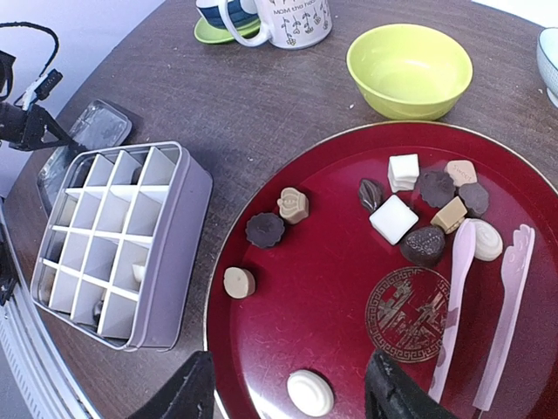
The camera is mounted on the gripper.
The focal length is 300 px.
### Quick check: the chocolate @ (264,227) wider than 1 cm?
yes

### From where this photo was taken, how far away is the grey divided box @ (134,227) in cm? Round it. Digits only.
24

